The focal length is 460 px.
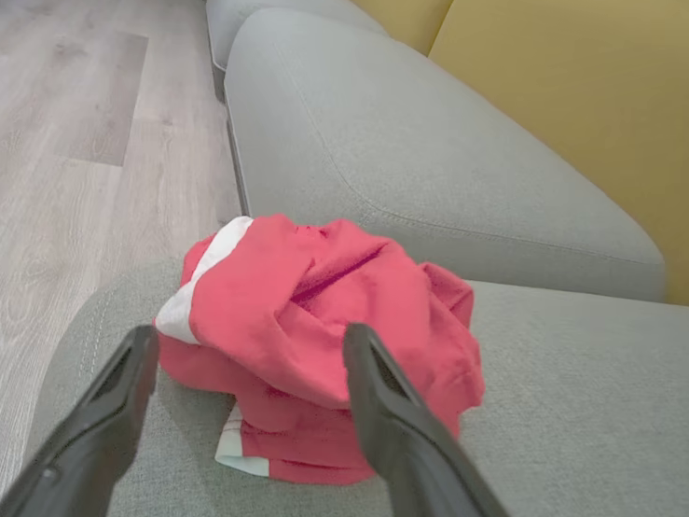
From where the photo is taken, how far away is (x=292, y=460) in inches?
8.99

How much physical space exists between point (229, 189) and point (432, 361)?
1033 millimetres

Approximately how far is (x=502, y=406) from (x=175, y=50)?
202.4 cm

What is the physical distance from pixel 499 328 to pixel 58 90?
1.401m

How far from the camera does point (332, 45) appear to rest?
3.634ft

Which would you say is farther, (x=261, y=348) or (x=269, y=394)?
(x=269, y=394)

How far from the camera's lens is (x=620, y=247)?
73.2 cm

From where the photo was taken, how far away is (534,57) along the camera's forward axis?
116.1 cm

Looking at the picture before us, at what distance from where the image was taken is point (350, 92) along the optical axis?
0.850m

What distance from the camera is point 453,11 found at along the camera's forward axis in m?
1.524

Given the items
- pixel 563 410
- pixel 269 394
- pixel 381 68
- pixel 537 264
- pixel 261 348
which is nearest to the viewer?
pixel 261 348

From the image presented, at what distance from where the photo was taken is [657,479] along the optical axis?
13.05 inches

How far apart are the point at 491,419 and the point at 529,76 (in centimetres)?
103.5

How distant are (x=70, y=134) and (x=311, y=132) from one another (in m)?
0.752

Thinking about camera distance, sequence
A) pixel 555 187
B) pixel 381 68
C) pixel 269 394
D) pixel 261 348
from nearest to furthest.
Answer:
pixel 261 348, pixel 269 394, pixel 555 187, pixel 381 68

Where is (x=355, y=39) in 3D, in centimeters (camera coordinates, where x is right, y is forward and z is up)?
(2.6, 123.4, 56.1)

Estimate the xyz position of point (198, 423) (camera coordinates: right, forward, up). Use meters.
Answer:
(-0.078, 0.242, -0.090)

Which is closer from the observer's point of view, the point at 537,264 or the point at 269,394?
the point at 269,394

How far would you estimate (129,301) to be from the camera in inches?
12.46

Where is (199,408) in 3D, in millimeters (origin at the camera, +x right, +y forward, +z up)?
(-80, 250, -84)

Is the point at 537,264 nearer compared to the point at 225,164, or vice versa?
the point at 537,264

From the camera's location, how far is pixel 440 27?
5.180ft

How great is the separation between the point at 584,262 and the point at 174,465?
0.616 metres
